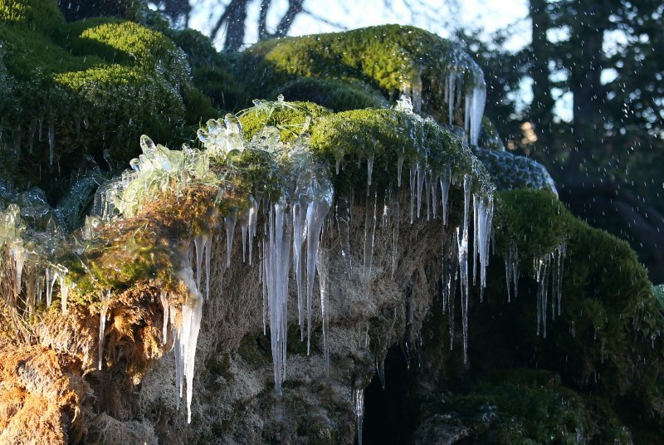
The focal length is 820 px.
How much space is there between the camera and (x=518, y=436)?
6.22 metres

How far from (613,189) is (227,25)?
7.47 metres

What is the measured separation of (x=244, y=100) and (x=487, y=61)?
8.96 meters

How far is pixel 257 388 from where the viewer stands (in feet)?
17.3

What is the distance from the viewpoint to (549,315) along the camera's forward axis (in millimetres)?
7391

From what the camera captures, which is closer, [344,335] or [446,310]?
[344,335]

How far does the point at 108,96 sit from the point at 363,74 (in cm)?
346

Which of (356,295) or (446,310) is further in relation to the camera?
(446,310)

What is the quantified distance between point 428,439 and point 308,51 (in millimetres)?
4255

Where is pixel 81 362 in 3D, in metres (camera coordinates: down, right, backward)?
(0.69, -1.24, -4.05)

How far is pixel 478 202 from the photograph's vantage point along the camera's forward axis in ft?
18.7

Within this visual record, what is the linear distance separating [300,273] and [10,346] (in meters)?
1.66

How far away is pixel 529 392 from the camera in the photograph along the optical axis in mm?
6707

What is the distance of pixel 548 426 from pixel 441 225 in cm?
188

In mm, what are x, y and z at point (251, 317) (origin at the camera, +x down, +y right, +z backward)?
(601, -507, -5184)

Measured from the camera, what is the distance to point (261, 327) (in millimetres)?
5277

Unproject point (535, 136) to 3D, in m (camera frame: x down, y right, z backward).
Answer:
(-1.63, 3.86, -15.50)

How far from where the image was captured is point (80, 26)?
700 centimetres

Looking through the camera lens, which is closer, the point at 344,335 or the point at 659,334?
the point at 344,335

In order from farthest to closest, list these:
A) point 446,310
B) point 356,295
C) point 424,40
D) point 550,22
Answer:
point 550,22
point 424,40
point 446,310
point 356,295

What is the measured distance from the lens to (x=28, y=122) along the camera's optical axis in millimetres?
5426

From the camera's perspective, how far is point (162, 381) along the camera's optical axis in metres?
4.57

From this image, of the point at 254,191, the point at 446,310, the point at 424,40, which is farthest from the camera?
the point at 424,40
